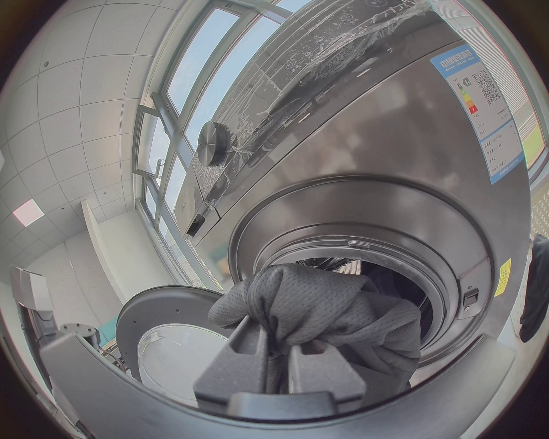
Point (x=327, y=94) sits 4 in from the camera.
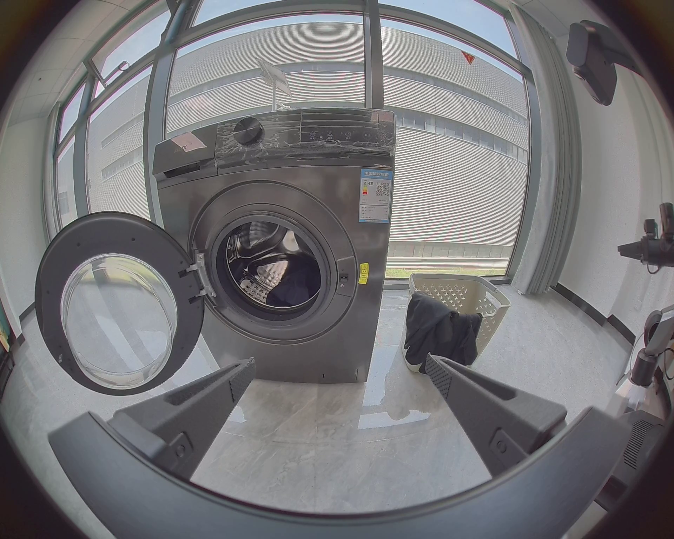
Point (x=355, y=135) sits 12 in from the camera.
